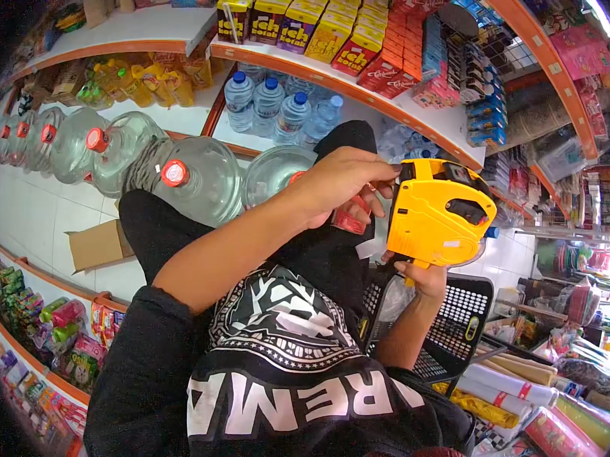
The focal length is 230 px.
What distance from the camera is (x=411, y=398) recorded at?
180 mm

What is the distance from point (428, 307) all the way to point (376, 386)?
0.650 ft

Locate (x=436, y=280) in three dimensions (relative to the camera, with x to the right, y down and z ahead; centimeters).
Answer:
(19.0, 7.6, 29.7)

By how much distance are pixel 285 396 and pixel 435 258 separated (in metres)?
0.247

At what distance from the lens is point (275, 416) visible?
142 millimetres

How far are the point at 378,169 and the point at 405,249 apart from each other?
0.124 meters

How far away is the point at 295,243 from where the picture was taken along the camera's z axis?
1.316 feet

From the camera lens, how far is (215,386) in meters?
0.145

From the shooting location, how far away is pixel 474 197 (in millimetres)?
186

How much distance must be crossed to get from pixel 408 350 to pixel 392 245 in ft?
0.714

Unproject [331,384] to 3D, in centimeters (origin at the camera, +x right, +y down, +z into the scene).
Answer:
(2.2, 14.8, 18.4)

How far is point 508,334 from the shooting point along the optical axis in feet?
3.737

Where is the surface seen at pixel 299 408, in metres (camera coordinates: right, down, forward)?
(-0.009, 0.155, 0.157)

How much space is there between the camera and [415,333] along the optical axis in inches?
13.34

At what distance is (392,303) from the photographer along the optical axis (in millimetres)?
795

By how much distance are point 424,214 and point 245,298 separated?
269 mm

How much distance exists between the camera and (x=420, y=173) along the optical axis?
0.671 feet
